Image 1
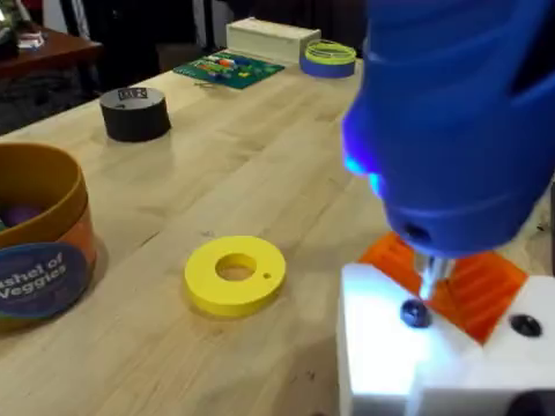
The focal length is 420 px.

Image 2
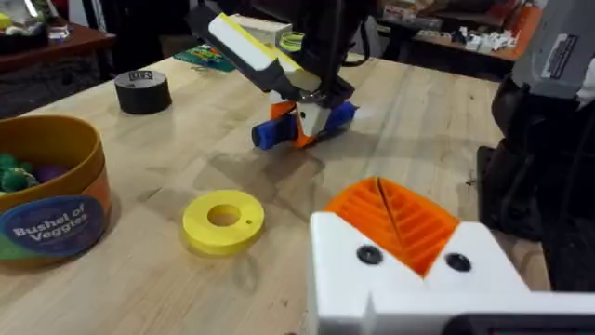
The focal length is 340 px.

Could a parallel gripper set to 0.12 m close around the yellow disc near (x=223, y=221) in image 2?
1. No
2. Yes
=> 2.
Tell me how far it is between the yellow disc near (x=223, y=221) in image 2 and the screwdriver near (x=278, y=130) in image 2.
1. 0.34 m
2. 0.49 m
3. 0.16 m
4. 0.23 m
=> 3.
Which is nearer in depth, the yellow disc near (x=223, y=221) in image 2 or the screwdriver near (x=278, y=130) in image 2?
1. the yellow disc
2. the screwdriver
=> 1.
